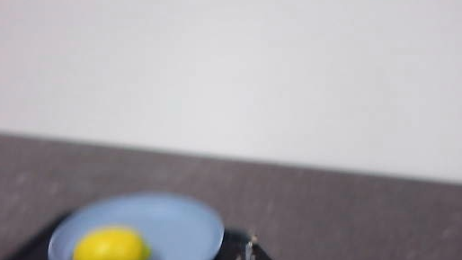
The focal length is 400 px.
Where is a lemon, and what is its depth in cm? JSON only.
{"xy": [111, 251], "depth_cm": 41.6}
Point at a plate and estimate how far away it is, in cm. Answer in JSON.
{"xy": [186, 232], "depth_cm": 52.8}
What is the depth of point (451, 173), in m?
0.767
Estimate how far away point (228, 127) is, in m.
0.810
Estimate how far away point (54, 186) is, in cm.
66.2
